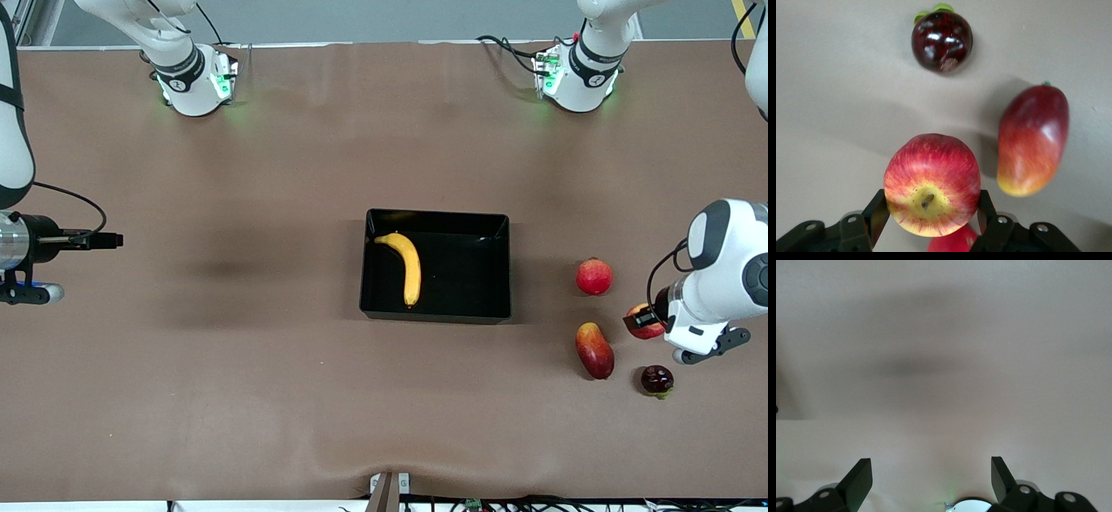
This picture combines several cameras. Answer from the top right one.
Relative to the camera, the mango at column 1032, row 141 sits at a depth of 0.189 meters.
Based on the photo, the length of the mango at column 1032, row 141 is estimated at 0.113 meters.
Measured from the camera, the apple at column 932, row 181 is 0.130 meters away.
